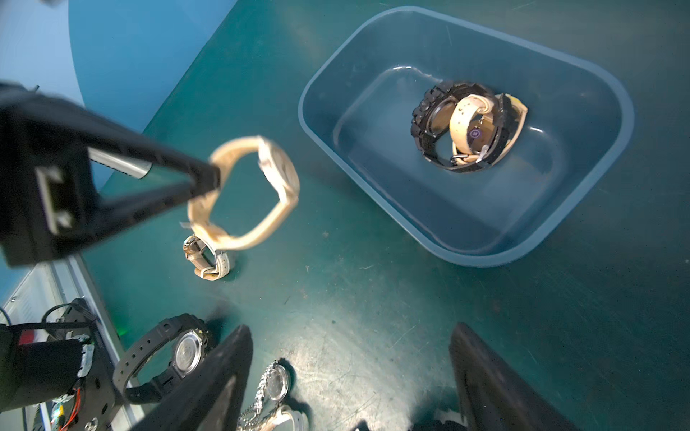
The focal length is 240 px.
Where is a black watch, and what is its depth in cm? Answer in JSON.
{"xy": [432, 114], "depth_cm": 22.4}
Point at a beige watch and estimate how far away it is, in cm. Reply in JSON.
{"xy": [221, 159], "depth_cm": 14.8}
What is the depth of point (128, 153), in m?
0.119
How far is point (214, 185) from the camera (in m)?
0.144
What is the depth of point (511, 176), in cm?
21.9
